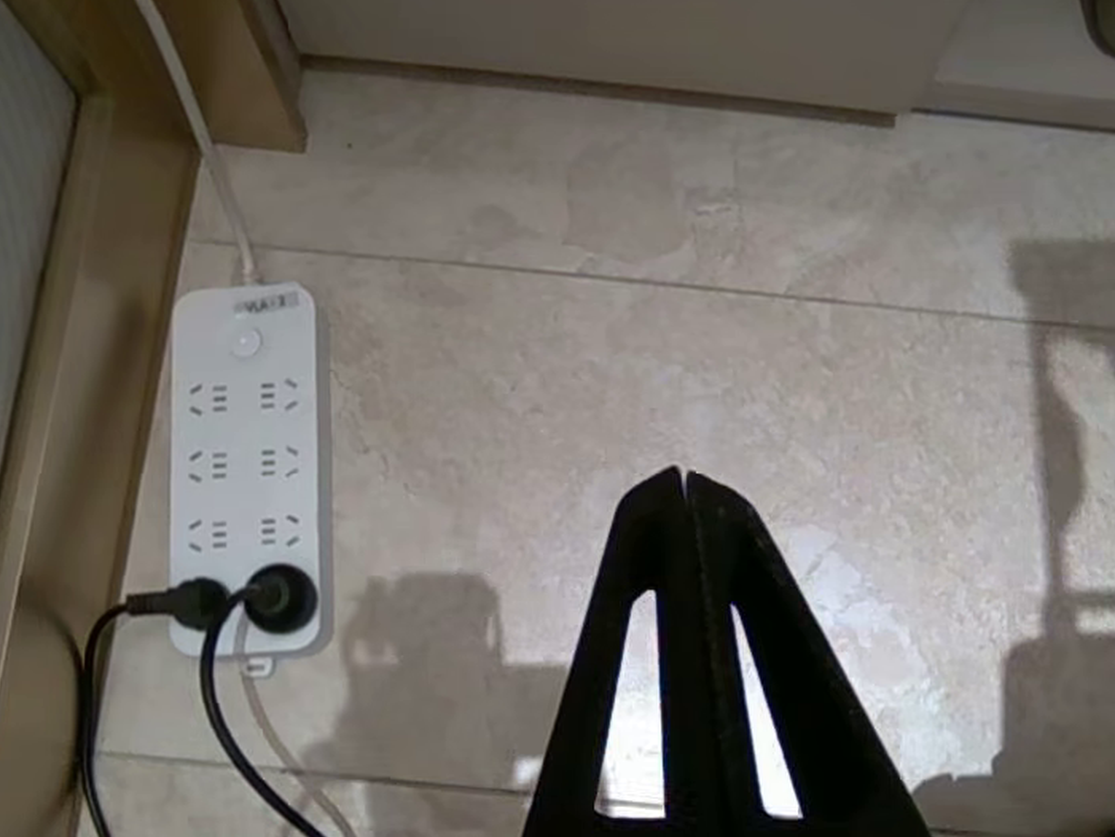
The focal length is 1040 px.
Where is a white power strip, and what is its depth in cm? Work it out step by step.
Location: (250, 502)
Opposite edges: (245, 288), (251, 658)
Apparent span = √((251 − 245)² + (658 − 288)²) = 370 px
Actual span ≈ 22.5 cm
Distance from the camera = focal length × actual span / apparent span = 1040 × 22.5 / 370 = 63.2 cm
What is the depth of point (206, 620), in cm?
58.2
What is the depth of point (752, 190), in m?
0.69
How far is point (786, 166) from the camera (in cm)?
68.9
